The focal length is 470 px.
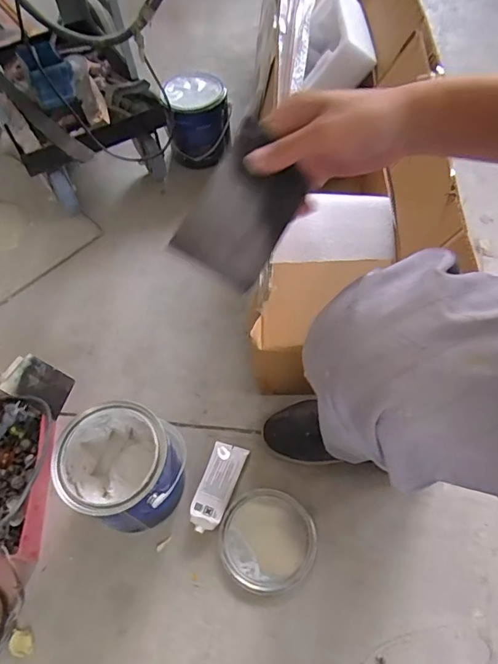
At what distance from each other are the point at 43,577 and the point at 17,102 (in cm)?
95.3

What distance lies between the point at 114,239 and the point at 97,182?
152 mm

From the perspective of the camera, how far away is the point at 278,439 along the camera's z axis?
2.433 feet

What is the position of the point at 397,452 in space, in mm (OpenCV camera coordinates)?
(100, 82, 316)

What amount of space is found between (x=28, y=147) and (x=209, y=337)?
0.533m

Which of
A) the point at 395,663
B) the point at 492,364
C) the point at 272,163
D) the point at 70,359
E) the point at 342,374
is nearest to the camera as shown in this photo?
the point at 492,364

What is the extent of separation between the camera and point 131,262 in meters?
0.985

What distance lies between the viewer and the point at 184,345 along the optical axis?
0.879 m

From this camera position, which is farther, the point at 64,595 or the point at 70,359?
the point at 70,359

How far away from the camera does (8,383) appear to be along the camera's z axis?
770 mm

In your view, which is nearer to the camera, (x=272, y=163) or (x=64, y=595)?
(x=272, y=163)

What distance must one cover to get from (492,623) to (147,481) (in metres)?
0.491

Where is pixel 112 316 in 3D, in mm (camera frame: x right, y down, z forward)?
(-263, -29, 904)

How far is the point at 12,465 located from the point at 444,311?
0.705 m

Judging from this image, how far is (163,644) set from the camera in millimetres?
630

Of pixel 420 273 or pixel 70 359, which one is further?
pixel 70 359

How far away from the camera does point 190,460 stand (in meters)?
0.752

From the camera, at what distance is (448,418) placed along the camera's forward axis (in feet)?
0.935

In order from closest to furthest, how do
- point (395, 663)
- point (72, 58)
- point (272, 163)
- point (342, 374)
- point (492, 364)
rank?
point (492, 364)
point (342, 374)
point (272, 163)
point (395, 663)
point (72, 58)

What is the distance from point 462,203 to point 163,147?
688 millimetres

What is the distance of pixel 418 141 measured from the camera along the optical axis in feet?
1.207

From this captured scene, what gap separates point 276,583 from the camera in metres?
0.656

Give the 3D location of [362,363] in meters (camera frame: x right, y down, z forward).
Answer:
(0.073, 0.020, 0.300)
